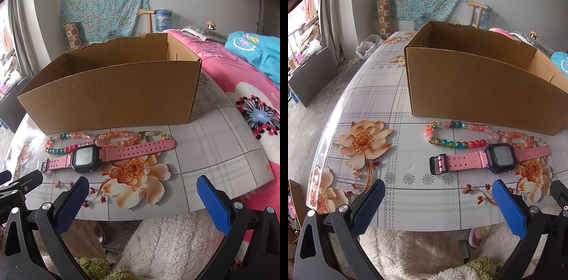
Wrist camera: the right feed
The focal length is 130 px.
Question: Find the distance between the table at pixel column 398, row 194 and the camera.
Options: 11.9 inches | 3.0 inches | 6.0 inches | 23.7 inches
Answer: 6.0 inches

Question: Could you figure out which of the point at column 499, row 106 and the point at column 428, row 217 is farther away?
Options: the point at column 428, row 217 | the point at column 499, row 106
Answer: the point at column 499, row 106

Question: From where this photo was taken, how far away is the pink watch at pixel column 489, row 158?
Options: 9.3 inches | 13.6 inches | 19.8 inches | 6.3 inches
Answer: 6.3 inches

Question: What is the distance between the camera and the point at column 346, row 58?
Options: 51.7 inches | 36.2 inches
Answer: 51.7 inches

Question: Of the cardboard box at pixel column 480, row 90 and the point at column 471, row 140, which sits deeper in the scene?
Options: the cardboard box at pixel column 480, row 90 | the point at column 471, row 140
Answer: the point at column 471, row 140

Question: What distance separates the point at column 359, row 79 from the camera?
Options: 26.3 inches | 16.8 inches | 10.7 inches
Answer: 10.7 inches

